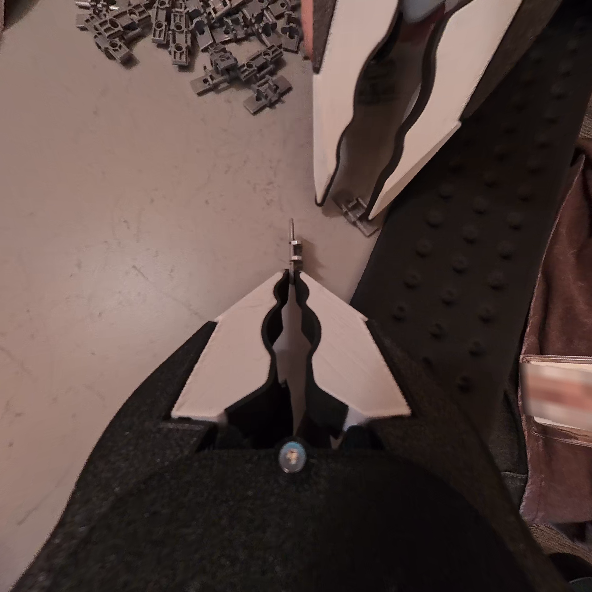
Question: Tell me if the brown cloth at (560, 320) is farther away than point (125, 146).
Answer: yes

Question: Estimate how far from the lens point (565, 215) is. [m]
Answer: 0.243 m

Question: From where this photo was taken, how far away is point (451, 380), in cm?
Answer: 14.0 cm

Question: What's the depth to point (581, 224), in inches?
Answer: 9.3 in

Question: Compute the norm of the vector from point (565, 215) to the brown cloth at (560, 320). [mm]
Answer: 109 mm

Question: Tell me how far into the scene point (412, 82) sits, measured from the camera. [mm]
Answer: 196 mm

